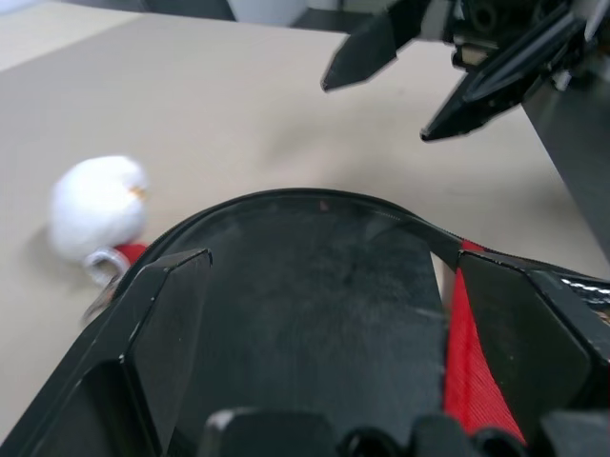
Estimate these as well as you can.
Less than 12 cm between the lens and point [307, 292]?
No.
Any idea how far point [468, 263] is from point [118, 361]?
My estimate is 8.5 cm.
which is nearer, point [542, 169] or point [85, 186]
point [85, 186]
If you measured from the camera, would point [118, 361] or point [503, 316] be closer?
Point [118, 361], it seems.
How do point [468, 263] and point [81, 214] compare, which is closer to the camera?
Point [468, 263] is nearer.
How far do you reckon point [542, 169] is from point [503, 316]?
approx 30.2 cm
